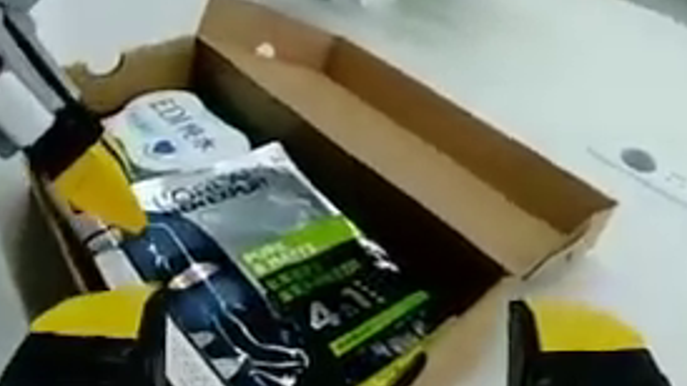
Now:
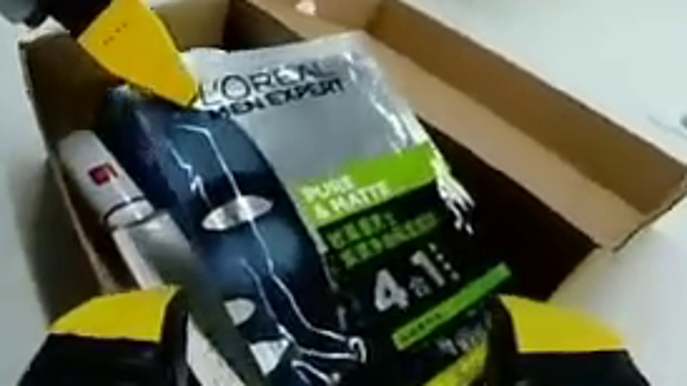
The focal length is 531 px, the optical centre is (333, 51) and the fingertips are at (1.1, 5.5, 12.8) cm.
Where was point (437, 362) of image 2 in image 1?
[373, 364]
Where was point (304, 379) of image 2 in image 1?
[260, 382]
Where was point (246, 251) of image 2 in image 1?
[203, 300]
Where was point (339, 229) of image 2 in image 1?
[275, 277]
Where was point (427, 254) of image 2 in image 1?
[353, 287]
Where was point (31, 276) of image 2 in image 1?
[12, 282]
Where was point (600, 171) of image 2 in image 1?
[528, 201]
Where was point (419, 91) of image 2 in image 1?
[362, 129]
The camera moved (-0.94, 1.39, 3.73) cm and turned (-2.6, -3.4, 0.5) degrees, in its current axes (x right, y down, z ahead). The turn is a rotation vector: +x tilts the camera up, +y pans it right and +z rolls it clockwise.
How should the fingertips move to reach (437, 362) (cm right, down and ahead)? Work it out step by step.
Match in image 1: (373, 364)
Lens distortion: too large to triangulate
Depth by eye ≈ 15.8 cm
Right of the camera ≈ 3.6 cm
Down from the camera ≈ 10.7 cm
Offset = (right, down, depth) - fingertips = (3.6, 10.7, 15.8) - (1.1, 5.5, 12.8) = (2.5, 5.2, 3.0) cm
Is that point where the fingertips would close? no
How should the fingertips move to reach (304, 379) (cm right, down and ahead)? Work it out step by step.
Match in image 1: (260, 382)
Lens distortion: too large to triangulate
Depth by eye ≈ 14.4 cm
Right of the camera ≈ -0.9 cm
Down from the camera ≈ 10.4 cm
Offset = (right, down, depth) - fingertips = (-0.9, 10.4, 14.4) - (1.1, 5.5, 12.8) = (-2.0, 4.9, 1.6) cm
Is that point where the fingertips would close? no
